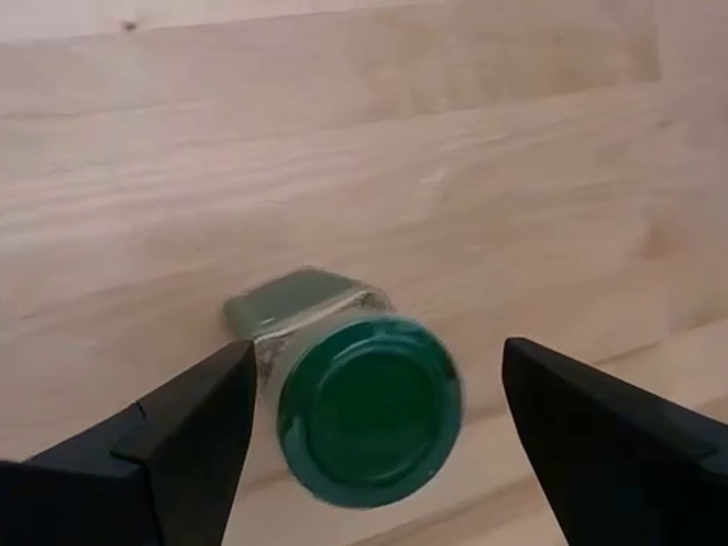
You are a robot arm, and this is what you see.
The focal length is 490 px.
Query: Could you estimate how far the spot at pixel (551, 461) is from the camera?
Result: about 0.09 m
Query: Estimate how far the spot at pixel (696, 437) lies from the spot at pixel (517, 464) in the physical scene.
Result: about 0.21 m
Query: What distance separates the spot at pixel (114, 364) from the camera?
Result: about 0.18 m
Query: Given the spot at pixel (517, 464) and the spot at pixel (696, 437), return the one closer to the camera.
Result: the spot at pixel (696, 437)
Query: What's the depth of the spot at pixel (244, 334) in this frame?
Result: about 0.18 m
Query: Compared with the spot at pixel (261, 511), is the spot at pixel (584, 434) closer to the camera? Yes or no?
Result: yes
